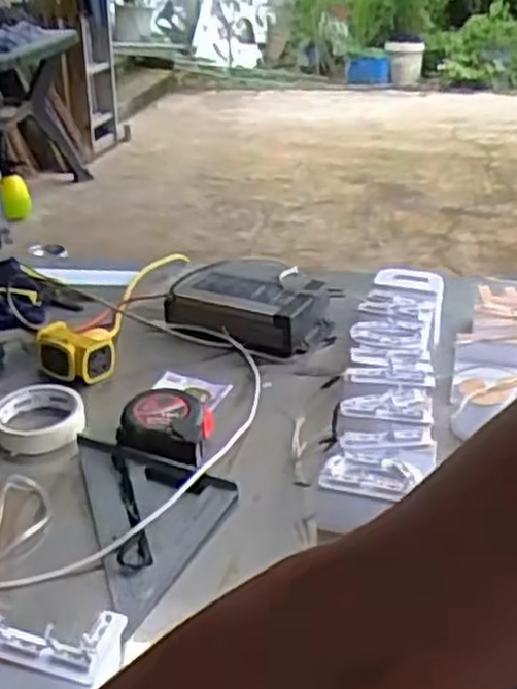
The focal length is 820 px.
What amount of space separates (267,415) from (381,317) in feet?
0.633

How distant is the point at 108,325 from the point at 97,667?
535 mm

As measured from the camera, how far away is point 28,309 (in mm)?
1055

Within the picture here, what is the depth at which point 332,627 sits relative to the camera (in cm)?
25.9

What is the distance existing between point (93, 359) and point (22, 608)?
1.060 feet

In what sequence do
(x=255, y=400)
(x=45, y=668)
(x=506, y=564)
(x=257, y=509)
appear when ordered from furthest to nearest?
(x=255, y=400) > (x=257, y=509) > (x=45, y=668) > (x=506, y=564)

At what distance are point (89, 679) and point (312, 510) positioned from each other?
0.261 metres

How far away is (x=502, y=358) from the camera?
2.967ft

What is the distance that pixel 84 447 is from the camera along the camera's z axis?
2.609 ft

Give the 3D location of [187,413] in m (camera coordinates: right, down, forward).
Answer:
(-0.069, 0.068, 0.807)

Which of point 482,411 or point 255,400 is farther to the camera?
point 255,400

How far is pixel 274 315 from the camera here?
0.971m

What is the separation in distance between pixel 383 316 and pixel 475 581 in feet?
2.347

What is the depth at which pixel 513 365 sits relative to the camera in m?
0.900

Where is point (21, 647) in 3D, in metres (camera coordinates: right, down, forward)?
(-0.154, 0.197, 0.538)

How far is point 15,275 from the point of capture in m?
1.088

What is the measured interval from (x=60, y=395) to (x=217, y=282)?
0.876 ft

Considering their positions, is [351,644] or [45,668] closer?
[351,644]

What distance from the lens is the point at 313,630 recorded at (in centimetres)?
26.0

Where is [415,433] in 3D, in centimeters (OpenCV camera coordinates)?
(14.2, 8.0, 75.0)

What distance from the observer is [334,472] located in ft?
2.297

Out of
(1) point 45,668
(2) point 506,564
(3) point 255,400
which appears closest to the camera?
(2) point 506,564

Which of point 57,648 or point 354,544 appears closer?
point 354,544
